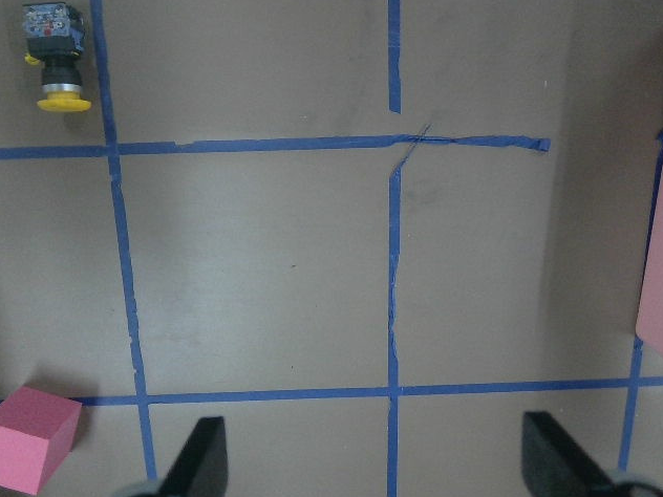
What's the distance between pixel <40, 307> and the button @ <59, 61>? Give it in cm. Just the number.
22.0

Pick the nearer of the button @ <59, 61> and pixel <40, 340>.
button @ <59, 61>

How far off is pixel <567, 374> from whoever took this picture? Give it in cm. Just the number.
46.7

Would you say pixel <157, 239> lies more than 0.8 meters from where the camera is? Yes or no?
no

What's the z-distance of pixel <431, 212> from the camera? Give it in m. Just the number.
0.433

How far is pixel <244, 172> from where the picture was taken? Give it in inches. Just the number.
16.7

